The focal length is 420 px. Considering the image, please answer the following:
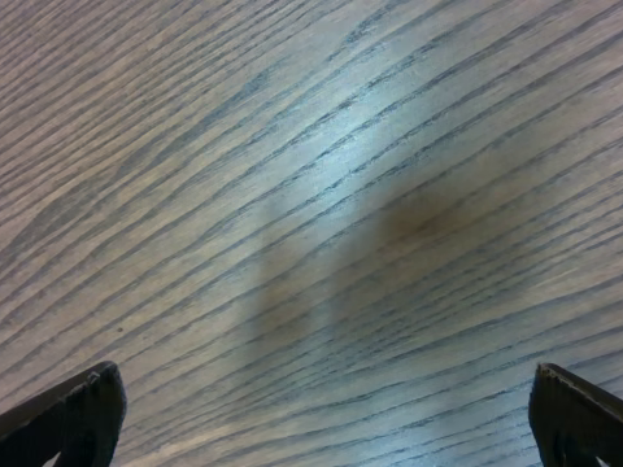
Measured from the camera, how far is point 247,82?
163 millimetres

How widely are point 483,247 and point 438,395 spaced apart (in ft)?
0.202

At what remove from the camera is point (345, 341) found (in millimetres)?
169

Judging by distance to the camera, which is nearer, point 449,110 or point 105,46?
point 449,110

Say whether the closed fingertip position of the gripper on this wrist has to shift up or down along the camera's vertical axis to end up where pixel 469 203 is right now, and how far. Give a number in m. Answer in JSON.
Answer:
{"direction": "up", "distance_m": 0.046}

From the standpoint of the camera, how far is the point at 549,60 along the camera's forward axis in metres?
0.141

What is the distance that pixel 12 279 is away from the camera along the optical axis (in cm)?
19.7

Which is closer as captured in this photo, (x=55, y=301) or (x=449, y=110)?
(x=449, y=110)

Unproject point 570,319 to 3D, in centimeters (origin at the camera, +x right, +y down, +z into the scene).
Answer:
(9.5, 3.2, 15.1)

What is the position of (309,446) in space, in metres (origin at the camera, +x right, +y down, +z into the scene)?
(-0.001, 0.091, 0.179)

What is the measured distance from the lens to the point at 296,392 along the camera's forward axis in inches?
6.95

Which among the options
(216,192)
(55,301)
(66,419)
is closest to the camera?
(66,419)

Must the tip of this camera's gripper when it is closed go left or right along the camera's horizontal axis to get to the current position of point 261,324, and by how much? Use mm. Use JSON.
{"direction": "left", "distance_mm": 23}

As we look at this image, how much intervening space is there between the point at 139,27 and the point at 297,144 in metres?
0.080

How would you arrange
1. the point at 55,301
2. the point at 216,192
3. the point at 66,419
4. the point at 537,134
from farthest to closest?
the point at 55,301 → the point at 216,192 → the point at 537,134 → the point at 66,419

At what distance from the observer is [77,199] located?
0.185 meters

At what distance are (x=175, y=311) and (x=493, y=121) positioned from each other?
14.8 centimetres

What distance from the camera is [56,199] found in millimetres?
187

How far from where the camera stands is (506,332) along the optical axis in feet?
0.511

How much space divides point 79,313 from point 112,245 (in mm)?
37

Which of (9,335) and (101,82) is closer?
(101,82)

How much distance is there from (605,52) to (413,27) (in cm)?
6.5

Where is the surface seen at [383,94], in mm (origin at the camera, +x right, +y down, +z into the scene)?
(27, -51, 153)

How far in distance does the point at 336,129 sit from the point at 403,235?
4.7 centimetres

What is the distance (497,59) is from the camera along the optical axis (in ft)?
0.473

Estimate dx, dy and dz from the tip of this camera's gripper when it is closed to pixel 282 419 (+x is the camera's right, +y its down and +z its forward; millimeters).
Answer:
(-15, 45, 85)

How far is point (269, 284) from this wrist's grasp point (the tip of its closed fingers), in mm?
81
